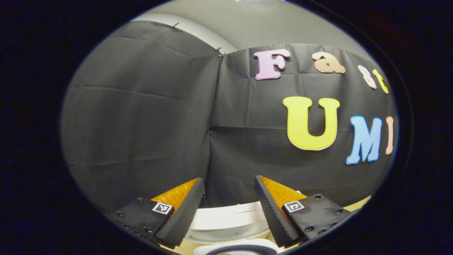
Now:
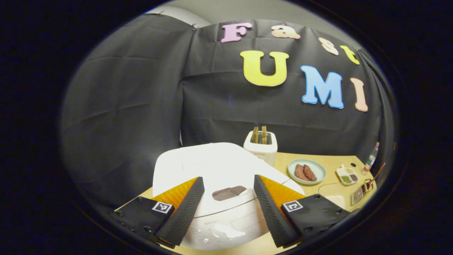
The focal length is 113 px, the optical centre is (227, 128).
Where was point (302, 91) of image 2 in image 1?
[348, 152]
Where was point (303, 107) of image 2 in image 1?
[345, 169]
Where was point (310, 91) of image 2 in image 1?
[355, 150]
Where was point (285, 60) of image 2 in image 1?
[335, 110]
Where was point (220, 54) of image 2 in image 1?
[256, 98]
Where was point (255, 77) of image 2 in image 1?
[301, 138]
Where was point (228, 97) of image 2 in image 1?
[266, 160]
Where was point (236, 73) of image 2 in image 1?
[278, 131]
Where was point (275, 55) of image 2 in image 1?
[325, 104]
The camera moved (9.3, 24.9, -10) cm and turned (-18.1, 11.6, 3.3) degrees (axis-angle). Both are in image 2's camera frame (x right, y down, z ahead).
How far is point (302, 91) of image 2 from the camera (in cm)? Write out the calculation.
Same point in image 1: (348, 152)
Lens distortion: too large to triangulate
Estimated depth ≈ 57.7 cm
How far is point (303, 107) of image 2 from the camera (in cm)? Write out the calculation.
Same point in image 1: (345, 169)
Lens distortion: too large to triangulate
Estimated depth ≈ 59.4 cm
